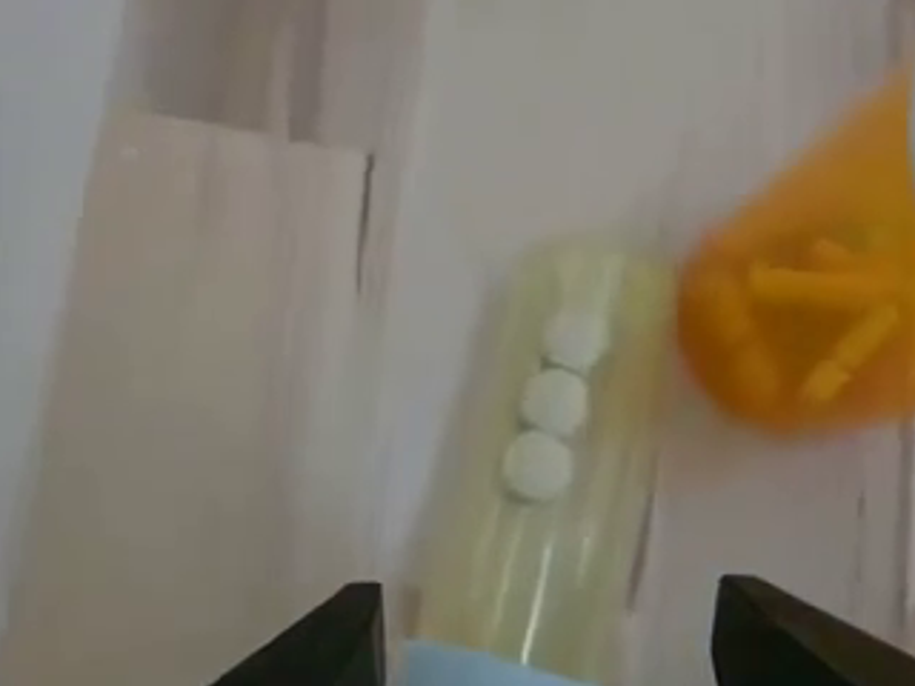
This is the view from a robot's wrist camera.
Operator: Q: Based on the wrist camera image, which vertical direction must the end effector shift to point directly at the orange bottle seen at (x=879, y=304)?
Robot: up
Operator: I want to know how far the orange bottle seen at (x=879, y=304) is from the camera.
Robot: 9.7 cm
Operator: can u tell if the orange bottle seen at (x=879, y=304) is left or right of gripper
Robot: right
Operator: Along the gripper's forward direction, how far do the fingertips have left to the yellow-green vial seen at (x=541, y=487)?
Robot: 3.0 cm
